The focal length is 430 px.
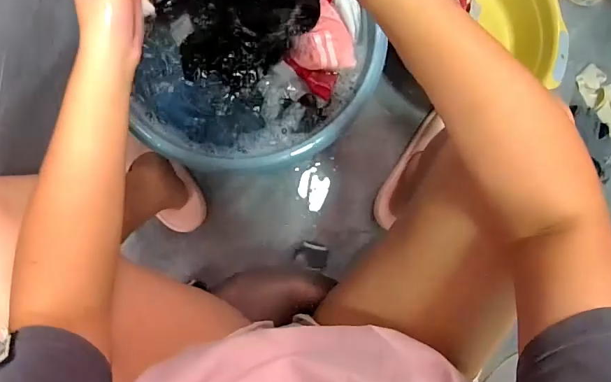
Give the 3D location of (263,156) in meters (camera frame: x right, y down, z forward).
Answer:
(-0.063, -0.052, 0.642)

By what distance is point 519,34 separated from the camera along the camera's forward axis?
0.765 meters

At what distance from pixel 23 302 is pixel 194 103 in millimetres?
423

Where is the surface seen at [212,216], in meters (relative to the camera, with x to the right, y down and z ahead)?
(-0.169, 0.047, 0.778)

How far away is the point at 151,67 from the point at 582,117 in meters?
0.915

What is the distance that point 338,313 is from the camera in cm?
47.1

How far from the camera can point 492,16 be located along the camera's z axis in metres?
0.777

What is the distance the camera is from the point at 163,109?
62.5 centimetres

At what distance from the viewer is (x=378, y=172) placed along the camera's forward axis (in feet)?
2.602

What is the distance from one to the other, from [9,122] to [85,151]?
22.7 cm

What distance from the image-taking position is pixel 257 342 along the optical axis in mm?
349

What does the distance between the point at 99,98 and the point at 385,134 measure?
57.6 centimetres

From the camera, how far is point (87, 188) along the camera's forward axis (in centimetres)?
30.6

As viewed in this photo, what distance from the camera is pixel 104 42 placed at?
30.2 centimetres

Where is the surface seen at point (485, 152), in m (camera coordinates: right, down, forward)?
(0.123, -0.022, 0.273)

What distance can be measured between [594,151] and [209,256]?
83.8cm

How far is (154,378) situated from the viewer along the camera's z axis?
0.282 meters
